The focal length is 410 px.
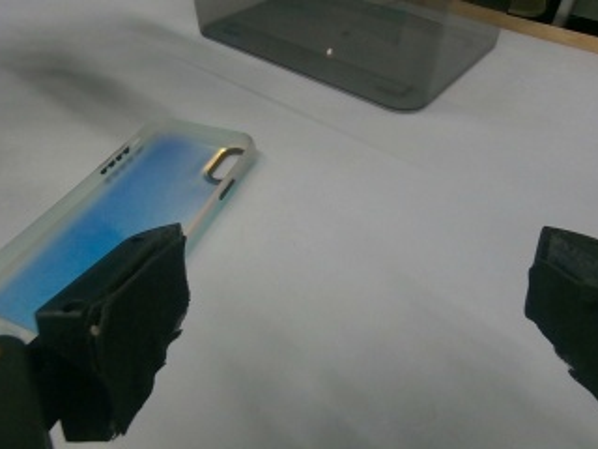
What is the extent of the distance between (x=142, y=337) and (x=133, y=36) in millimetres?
373

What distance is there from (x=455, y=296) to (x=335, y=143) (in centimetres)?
12.3

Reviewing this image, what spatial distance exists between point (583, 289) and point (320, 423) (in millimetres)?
104

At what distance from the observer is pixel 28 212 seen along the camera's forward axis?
220 mm

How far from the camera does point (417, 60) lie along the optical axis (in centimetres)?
24.9

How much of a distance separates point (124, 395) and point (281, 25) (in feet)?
0.941

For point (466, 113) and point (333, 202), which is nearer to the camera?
point (333, 202)

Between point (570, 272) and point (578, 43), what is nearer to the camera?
point (570, 272)

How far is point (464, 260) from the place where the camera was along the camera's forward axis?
190mm

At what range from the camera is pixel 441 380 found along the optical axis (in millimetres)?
152

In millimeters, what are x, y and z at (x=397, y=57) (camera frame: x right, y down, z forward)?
(62, -105, 251)

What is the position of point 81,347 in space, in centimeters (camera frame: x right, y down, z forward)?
(-3.3, 1.8, 6.2)

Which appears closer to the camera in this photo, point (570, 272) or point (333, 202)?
point (570, 272)

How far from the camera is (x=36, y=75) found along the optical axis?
32.2cm

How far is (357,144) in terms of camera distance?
0.253 meters

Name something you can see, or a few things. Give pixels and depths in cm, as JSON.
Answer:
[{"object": "box", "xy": [350, 38], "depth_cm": 26.5}, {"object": "case", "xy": [126, 206], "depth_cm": 21.8}]

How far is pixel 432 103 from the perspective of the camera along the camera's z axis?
285mm

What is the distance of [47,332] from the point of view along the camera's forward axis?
0.205ft
